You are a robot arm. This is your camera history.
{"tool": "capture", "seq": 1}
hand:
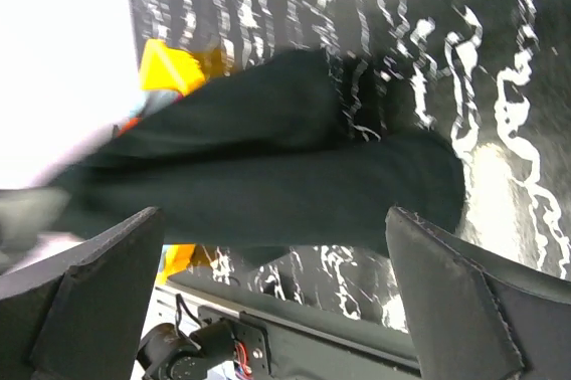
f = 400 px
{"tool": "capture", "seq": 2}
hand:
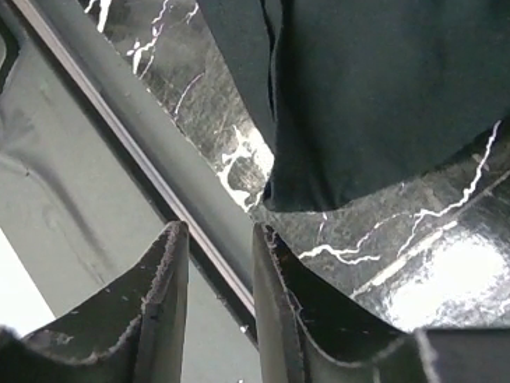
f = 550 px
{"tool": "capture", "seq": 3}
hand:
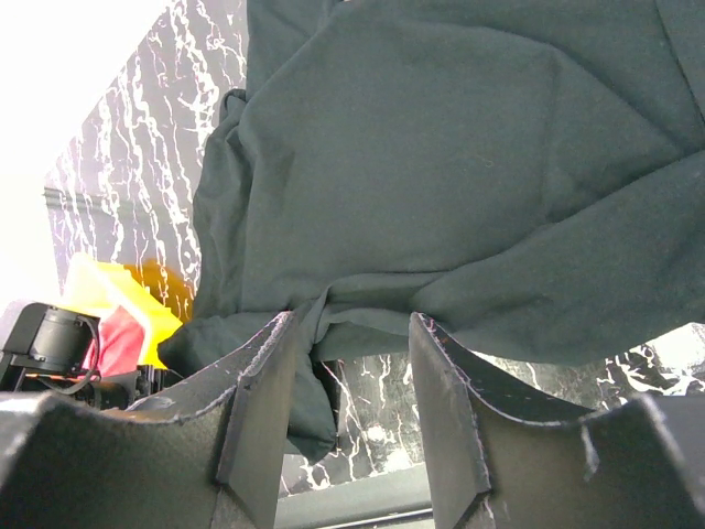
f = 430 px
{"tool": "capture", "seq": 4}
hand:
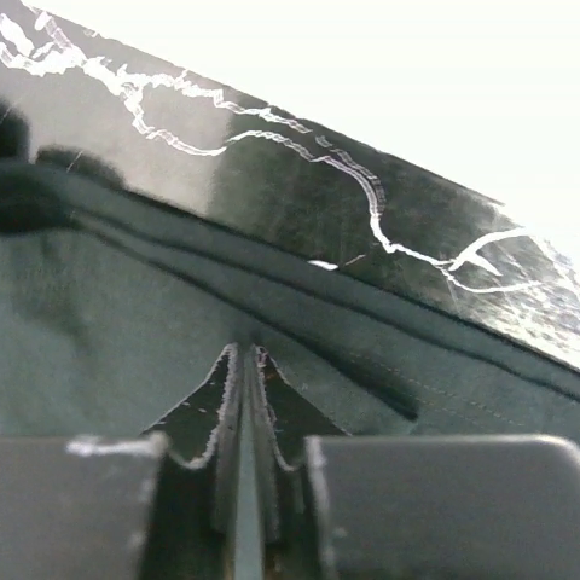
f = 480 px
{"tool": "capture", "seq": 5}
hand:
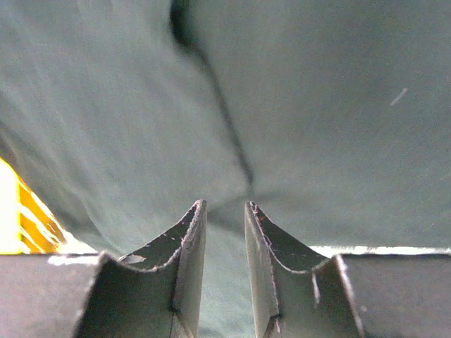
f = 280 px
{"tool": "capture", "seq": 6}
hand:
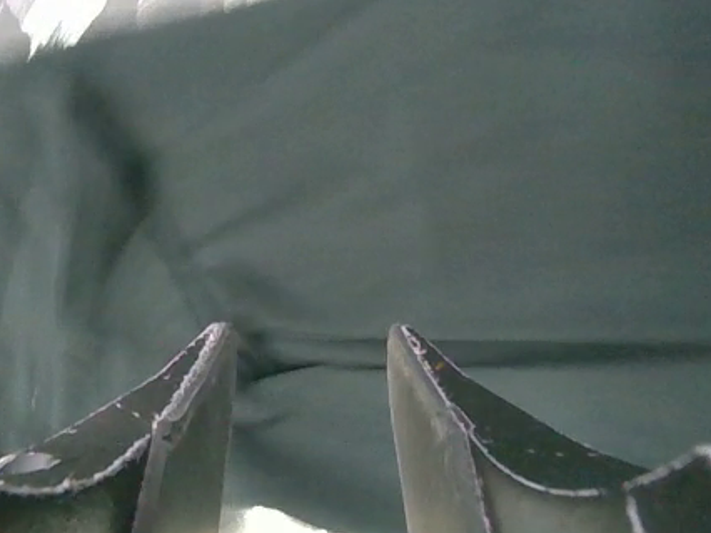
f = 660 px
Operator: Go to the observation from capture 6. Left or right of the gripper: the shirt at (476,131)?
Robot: Right
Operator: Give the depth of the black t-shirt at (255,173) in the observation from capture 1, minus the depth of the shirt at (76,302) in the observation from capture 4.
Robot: 0.148m
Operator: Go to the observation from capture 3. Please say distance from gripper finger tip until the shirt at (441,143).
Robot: 0.272m
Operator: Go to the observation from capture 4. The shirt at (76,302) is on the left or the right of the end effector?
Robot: Left
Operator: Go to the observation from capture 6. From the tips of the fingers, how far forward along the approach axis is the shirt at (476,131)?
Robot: 0.126m
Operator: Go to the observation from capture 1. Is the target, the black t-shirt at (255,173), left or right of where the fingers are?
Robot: Left
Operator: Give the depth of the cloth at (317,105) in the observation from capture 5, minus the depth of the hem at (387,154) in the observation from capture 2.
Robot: -0.048m
